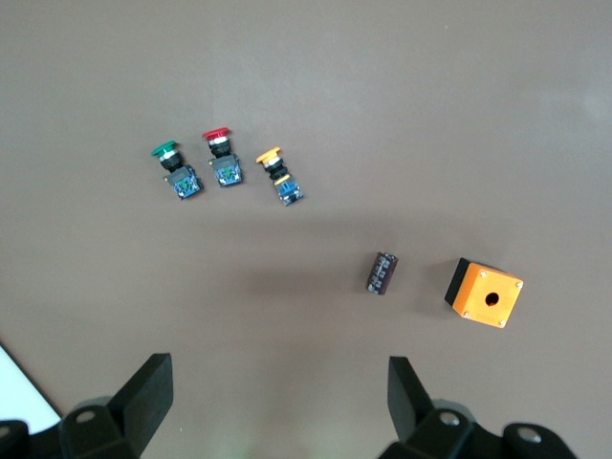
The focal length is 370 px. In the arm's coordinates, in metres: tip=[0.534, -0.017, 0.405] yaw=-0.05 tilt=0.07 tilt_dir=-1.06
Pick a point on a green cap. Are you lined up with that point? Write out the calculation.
Green cap: at (168, 145)
Going straight down, the gripper lands at: (288, 223)
Error right in the picture ≈ -0.161 m
Error up in the picture ≈ 0.115 m
Picture right, in the arm's axes = (cos(yaw), sin(yaw)) = (cos(-0.05), sin(-0.05)) = (0.999, -0.050)
Picture up, in the arm's axes = (-sin(yaw), cos(yaw)) = (0.050, 0.999)
Move = error right × picture right + error up × picture up = -0.161 × (0.999, -0.050) + 0.115 × (0.050, 0.999) = (-0.155, 0.123) m
Goal = tip + move = (0.534, -0.017) + (-0.155, 0.123) = (0.379, 0.106) m
Distance to move = √((-0.155)² + 0.123²) = 0.198 m
Lined up (within 0.02 m)? 0.198 ≥ 0.02, so no
